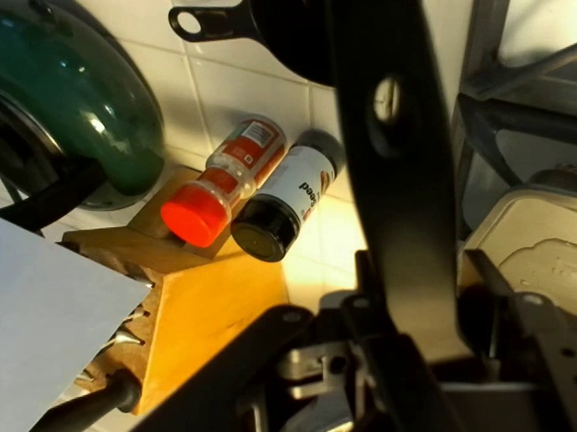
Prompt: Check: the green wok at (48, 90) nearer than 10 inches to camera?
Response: No.

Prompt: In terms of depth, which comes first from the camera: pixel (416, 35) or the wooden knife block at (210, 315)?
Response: Pixel (416, 35).

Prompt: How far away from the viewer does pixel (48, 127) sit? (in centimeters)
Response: 40.9 centimeters.

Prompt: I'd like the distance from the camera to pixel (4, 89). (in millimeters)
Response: 403 millimeters.

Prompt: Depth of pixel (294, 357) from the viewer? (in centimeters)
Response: 11.2 centimeters.

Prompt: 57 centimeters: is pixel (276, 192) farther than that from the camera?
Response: No.

